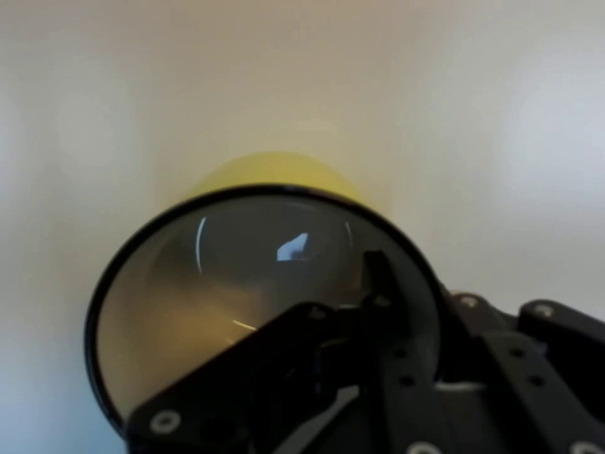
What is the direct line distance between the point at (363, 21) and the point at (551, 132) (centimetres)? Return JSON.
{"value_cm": 9.0}

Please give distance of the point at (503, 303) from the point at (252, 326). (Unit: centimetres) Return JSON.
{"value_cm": 11.8}

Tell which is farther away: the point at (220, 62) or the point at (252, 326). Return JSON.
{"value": "point at (252, 326)"}

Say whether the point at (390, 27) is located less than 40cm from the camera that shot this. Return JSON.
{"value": true}

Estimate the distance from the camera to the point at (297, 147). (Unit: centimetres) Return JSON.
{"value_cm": 18.5}

